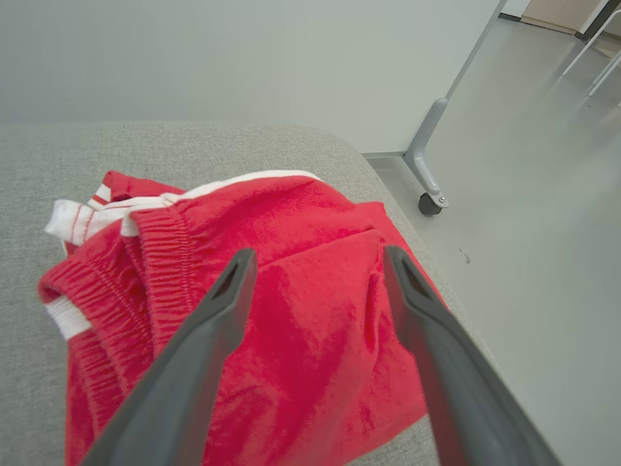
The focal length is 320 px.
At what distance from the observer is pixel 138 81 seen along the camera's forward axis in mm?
507

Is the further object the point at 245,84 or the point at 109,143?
the point at 245,84

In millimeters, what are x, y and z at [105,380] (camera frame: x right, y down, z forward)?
(-88, 64, 135)

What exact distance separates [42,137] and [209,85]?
1.151 feet

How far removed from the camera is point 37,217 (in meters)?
0.20

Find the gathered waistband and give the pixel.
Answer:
(158, 259)

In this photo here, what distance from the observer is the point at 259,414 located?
13.8cm

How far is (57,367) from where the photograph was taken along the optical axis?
0.15 m

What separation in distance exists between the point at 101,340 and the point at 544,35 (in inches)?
149.70

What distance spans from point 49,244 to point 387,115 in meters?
0.72

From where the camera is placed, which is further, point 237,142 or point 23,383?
point 237,142

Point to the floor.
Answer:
(540, 290)

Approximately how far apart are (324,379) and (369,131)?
710 mm

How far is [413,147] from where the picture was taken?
2.843 feet

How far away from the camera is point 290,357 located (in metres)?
0.15

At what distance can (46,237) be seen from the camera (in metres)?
0.20

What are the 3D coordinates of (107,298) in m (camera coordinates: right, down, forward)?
(-0.092, 0.030, 0.143)

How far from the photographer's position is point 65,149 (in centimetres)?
24.9

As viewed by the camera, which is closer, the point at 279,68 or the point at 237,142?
the point at 237,142
